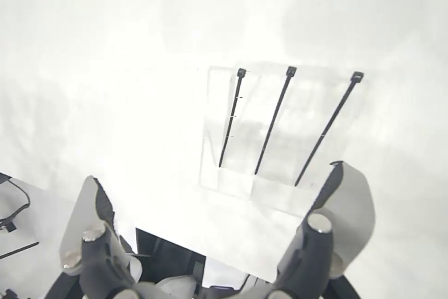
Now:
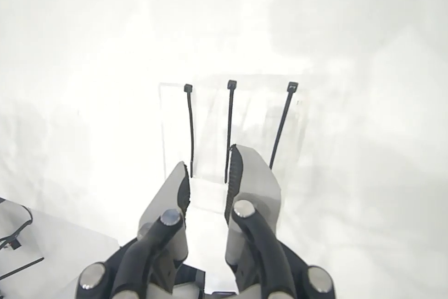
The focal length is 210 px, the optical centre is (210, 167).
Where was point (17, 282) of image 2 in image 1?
[10, 265]
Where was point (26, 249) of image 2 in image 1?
[21, 233]
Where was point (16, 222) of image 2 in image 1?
[13, 205]
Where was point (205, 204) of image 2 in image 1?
[231, 195]
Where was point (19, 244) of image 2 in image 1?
[14, 227]
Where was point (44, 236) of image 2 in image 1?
[41, 220]
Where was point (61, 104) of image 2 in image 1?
[88, 84]
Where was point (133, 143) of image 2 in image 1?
[161, 128]
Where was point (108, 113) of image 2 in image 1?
[138, 96]
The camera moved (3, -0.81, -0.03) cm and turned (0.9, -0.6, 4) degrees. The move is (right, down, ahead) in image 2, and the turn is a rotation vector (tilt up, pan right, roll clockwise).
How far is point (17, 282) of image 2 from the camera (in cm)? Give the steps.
In image 1: (10, 265)
Lens distortion: too large to triangulate
Depth ~ 297.3 cm
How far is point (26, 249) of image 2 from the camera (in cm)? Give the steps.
In image 1: (21, 233)
Lens distortion: too large to triangulate
Depth ~ 245.3 cm
